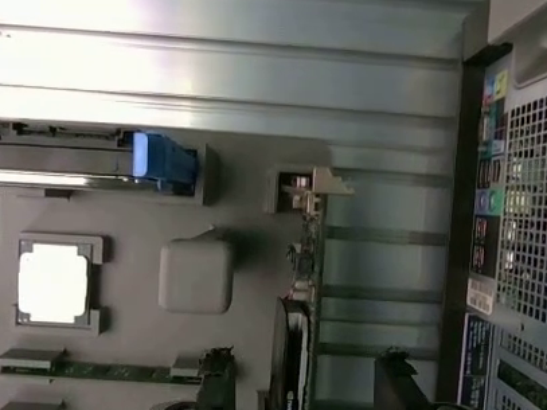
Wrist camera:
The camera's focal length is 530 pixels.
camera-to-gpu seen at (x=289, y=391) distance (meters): 0.28
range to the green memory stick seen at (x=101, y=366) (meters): 0.35
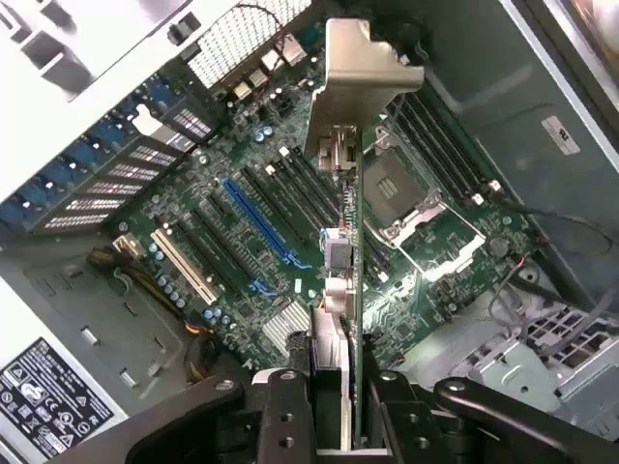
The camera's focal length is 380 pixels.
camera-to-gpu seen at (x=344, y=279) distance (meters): 0.14
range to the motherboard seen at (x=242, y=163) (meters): 0.36
